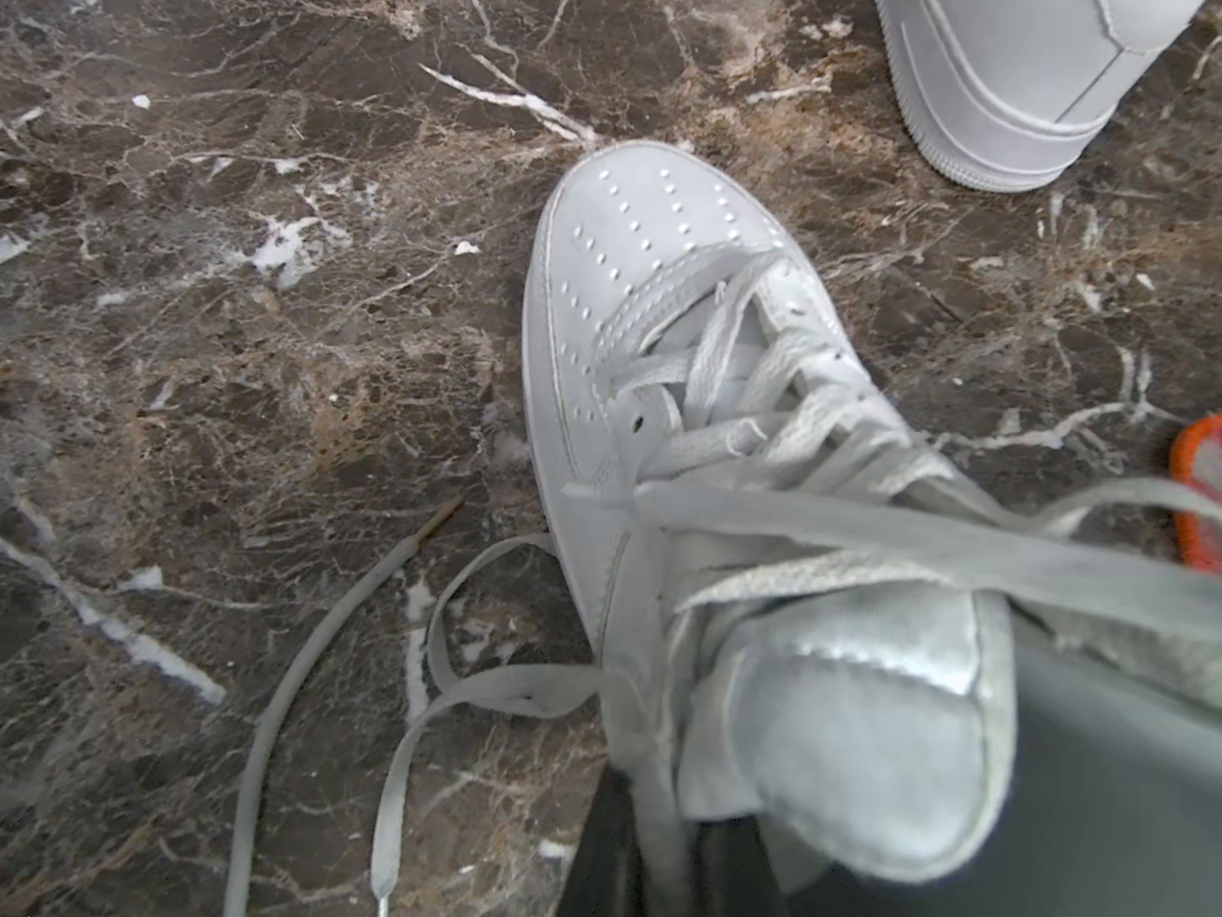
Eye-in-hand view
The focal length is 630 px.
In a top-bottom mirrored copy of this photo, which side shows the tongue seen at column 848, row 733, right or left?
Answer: right
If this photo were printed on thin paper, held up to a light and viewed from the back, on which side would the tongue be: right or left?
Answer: left
